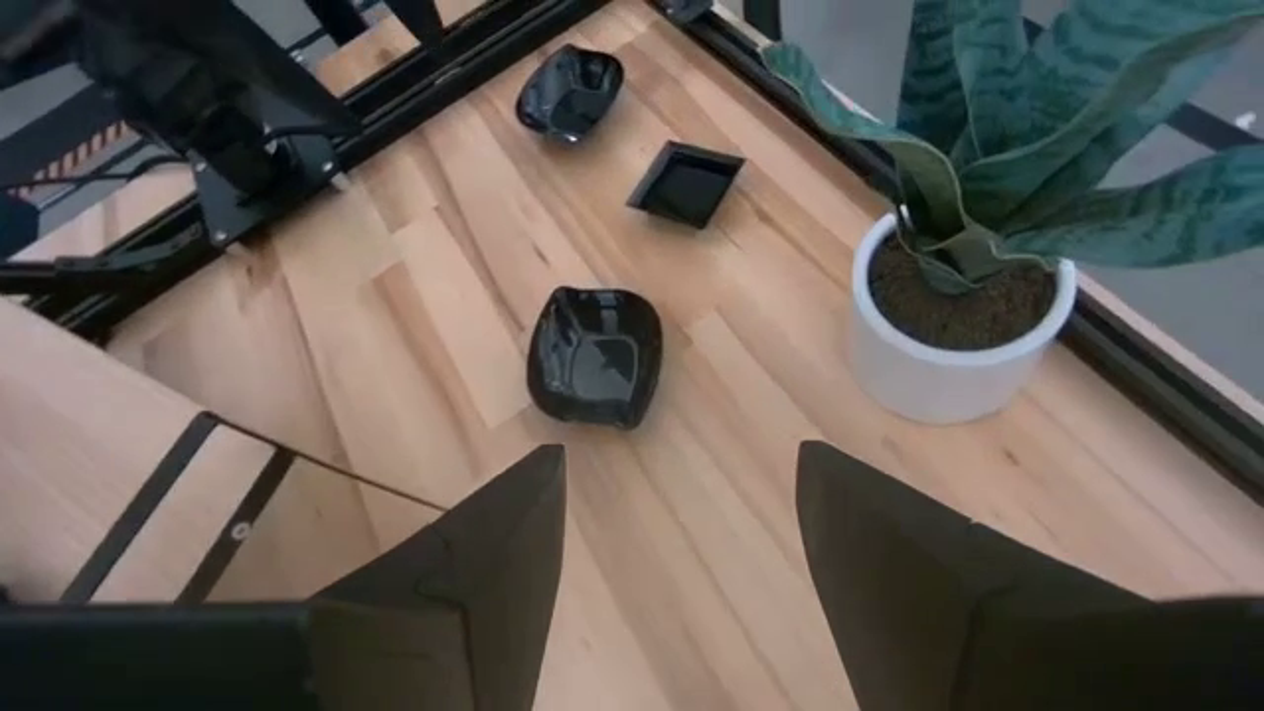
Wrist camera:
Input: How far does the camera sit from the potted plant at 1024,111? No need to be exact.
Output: approx. 23cm
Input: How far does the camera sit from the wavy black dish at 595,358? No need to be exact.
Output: approx. 37cm
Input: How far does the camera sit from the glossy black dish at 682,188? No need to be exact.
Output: approx. 45cm
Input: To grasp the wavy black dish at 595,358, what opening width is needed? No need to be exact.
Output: approx. 8cm
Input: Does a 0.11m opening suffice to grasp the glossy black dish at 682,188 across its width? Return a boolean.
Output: true
